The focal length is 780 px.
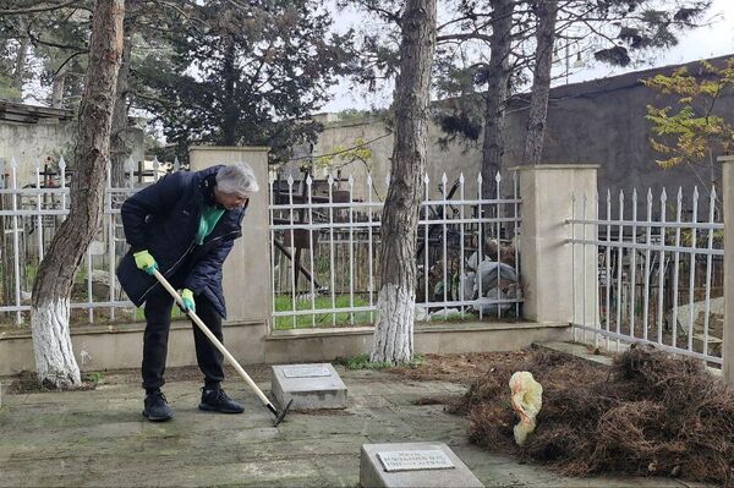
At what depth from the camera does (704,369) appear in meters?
4.58

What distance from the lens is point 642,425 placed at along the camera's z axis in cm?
420

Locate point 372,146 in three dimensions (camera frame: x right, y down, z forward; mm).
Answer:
(192, -3416, 27281)

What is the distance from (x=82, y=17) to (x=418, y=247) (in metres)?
9.14

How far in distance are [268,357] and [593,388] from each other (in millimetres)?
3571

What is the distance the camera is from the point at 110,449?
4590mm

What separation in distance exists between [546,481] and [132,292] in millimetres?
2909

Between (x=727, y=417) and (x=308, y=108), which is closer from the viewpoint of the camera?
(x=727, y=417)

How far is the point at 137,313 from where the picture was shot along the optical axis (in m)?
7.90

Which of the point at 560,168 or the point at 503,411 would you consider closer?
the point at 503,411

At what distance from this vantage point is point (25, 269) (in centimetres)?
880

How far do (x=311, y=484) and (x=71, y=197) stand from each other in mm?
3392

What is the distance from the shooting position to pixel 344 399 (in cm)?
563

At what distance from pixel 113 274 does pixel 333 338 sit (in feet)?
7.02

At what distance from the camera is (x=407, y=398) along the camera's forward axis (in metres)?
5.98

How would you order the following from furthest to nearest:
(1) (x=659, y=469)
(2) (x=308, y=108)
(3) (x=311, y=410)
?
(2) (x=308, y=108) > (3) (x=311, y=410) > (1) (x=659, y=469)

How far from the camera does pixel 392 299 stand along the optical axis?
702cm

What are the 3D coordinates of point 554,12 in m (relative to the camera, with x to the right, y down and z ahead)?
(3.50, -4.31, 14.55)

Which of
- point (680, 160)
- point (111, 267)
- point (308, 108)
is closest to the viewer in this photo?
point (111, 267)

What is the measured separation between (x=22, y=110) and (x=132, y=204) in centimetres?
1306

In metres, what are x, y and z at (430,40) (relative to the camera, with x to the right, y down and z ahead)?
(0.56, -1.82, 7.01)

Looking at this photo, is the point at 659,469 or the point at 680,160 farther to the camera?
the point at 680,160

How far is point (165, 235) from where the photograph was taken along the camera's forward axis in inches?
207
